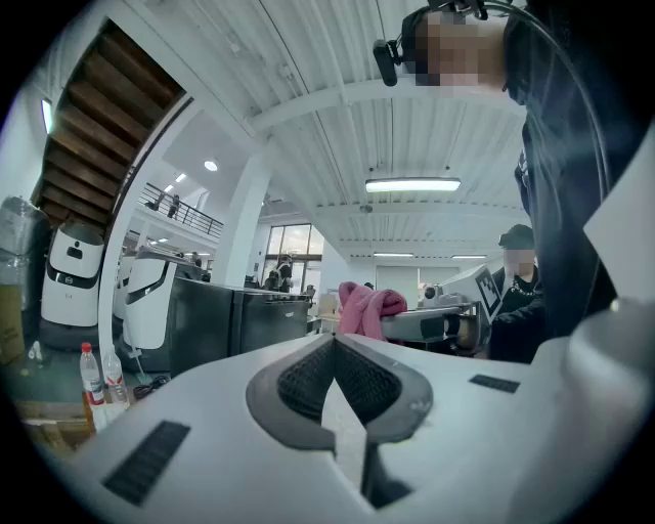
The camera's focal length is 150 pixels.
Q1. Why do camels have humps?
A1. Camels' humps store fat that they can use for energy when food is scarce.

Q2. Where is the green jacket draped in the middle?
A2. The draped cloth is pink, not green.

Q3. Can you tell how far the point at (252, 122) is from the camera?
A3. 1.2 m.

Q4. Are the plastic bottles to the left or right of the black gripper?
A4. left

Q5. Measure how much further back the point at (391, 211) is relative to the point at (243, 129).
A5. 1.4 m.

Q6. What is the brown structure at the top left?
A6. a wooden staircase

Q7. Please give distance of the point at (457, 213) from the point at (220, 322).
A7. 3.3 m.

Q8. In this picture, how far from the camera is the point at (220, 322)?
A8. 0.3 m.

